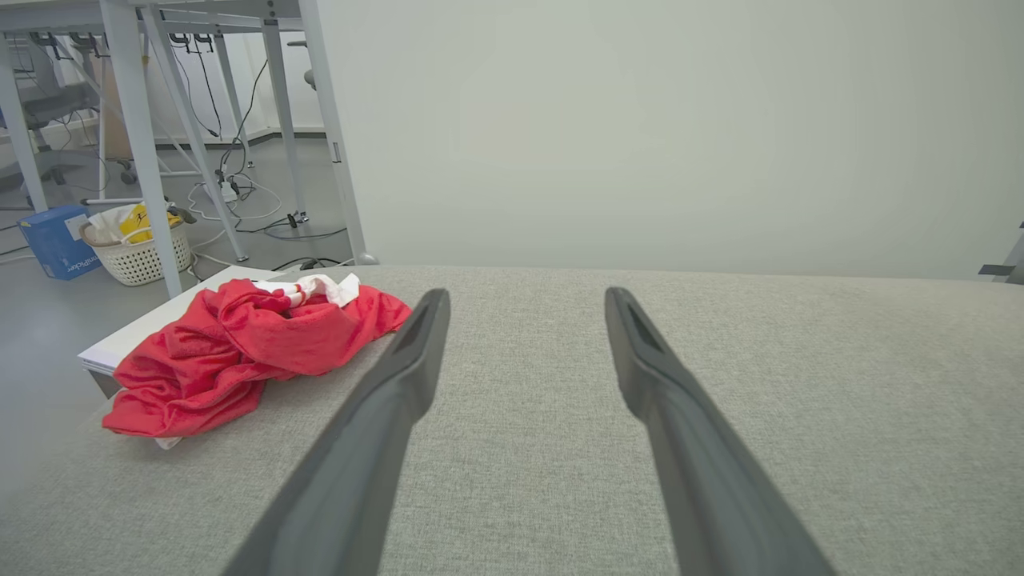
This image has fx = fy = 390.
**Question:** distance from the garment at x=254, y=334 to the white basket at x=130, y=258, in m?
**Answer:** 1.262

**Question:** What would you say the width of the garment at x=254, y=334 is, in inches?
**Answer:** 2.8

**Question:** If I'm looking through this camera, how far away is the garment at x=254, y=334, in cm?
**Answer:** 24.6

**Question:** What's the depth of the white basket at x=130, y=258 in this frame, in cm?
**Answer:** 108.7

